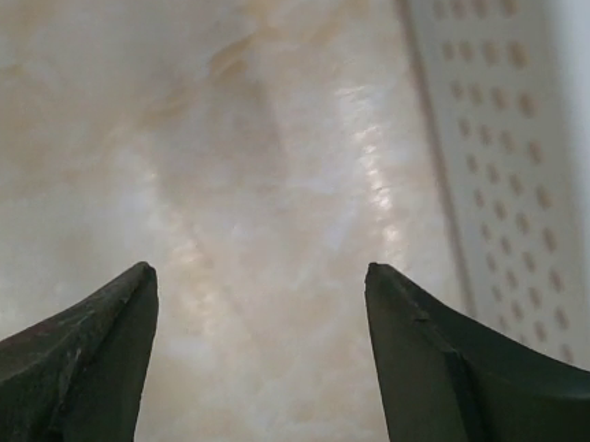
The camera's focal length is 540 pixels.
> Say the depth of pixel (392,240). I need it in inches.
9 in.
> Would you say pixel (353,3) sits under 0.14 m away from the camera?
No.
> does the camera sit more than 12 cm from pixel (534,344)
Yes.
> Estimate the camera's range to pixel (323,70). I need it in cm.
20 cm.
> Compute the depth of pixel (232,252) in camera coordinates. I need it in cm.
23 cm.
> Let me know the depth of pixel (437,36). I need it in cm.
20 cm.
